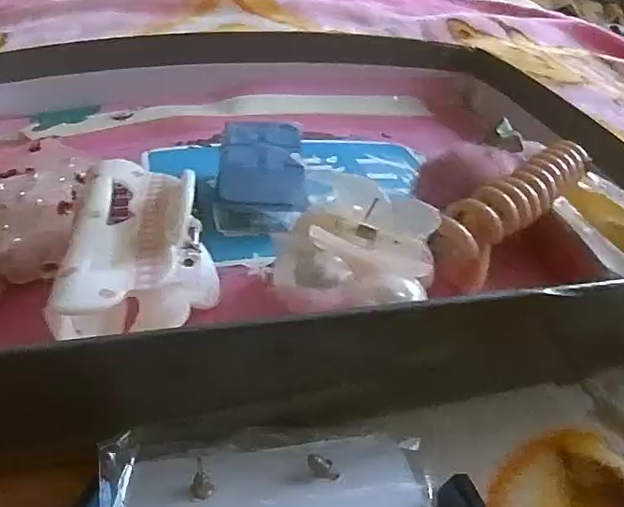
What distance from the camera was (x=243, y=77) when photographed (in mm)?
303

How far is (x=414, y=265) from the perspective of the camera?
152mm

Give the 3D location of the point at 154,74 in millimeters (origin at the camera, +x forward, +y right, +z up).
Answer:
(288, -81, 97)

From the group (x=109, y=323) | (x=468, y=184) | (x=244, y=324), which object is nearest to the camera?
(x=244, y=324)

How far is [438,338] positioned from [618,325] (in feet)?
0.21

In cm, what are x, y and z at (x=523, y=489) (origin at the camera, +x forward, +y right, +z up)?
(12.3, 5.2, -5.5)

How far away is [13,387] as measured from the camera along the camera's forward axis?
98mm

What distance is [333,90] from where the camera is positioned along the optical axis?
1.045ft

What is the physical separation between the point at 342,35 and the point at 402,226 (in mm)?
193

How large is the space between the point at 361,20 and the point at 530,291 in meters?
0.43

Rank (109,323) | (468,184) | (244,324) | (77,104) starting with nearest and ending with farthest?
(244,324) → (109,323) → (468,184) → (77,104)

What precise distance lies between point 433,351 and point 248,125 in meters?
0.12

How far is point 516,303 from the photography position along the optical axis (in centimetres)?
12.5

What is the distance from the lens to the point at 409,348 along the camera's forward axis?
124mm

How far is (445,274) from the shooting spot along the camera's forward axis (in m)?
0.17

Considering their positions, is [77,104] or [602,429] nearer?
[602,429]

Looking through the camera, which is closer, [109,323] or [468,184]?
[109,323]

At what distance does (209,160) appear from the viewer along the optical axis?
0.23 m

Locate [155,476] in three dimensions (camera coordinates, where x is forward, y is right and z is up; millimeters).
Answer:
(113, -33, -47)

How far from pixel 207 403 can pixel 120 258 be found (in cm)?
4.6

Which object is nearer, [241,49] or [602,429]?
[602,429]

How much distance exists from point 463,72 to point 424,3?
1.083 feet

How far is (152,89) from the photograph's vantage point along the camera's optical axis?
29.0 centimetres
